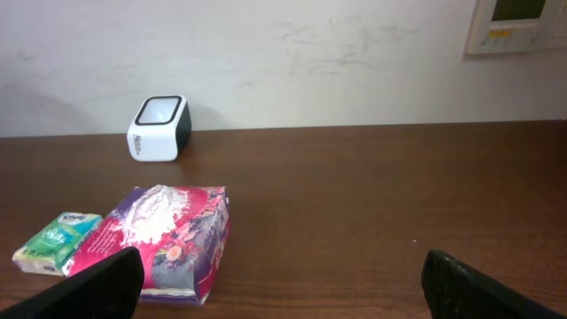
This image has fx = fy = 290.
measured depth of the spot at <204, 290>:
10.4 inches
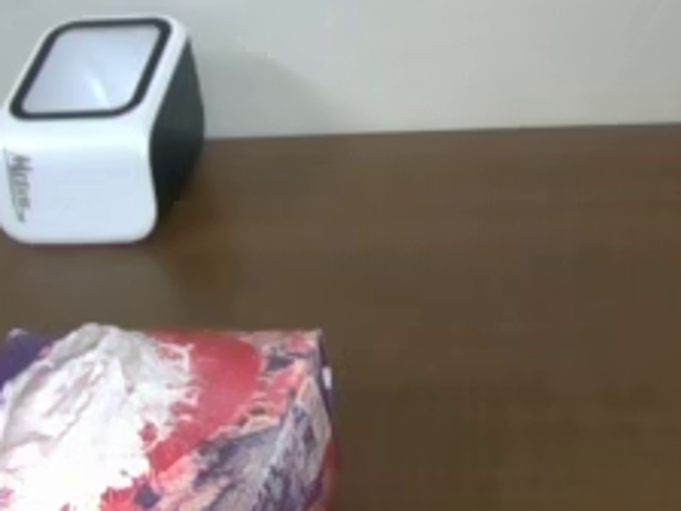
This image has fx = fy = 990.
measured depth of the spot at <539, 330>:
16.7 inches
